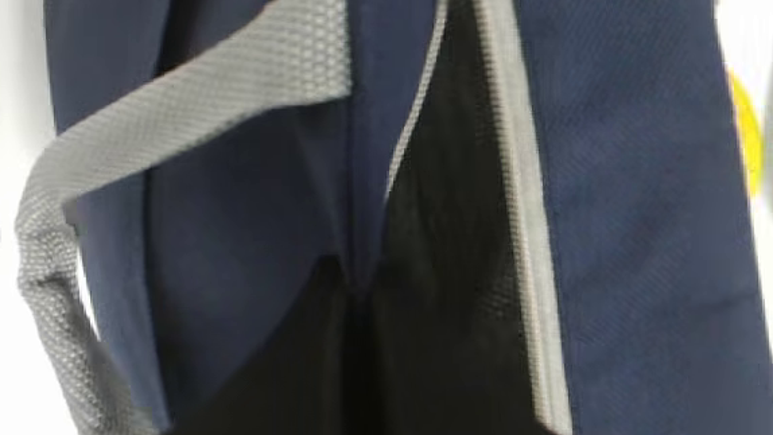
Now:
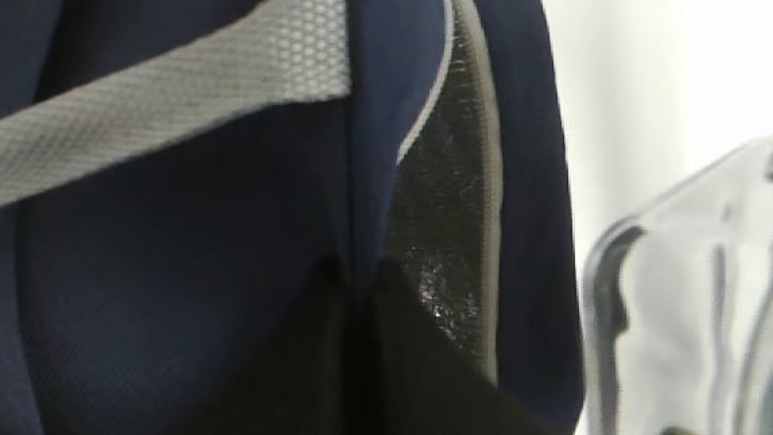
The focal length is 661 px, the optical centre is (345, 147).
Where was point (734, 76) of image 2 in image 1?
out of view
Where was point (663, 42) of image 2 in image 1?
out of view
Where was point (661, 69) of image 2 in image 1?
out of view
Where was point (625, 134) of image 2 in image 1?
out of view
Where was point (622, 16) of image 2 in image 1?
out of view
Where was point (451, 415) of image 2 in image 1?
on the gripper
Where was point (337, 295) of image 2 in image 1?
on the gripper
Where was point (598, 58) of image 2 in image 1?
out of view
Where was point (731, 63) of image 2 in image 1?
out of view
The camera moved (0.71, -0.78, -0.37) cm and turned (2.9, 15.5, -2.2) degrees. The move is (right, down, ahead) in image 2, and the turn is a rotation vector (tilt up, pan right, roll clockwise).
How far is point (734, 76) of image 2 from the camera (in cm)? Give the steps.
Match in image 1: out of view, so can't triangulate
Depth ≈ 62.0 cm
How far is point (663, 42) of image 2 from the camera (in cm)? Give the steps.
Match in image 1: out of view, so can't triangulate
Depth ≈ 56.3 cm
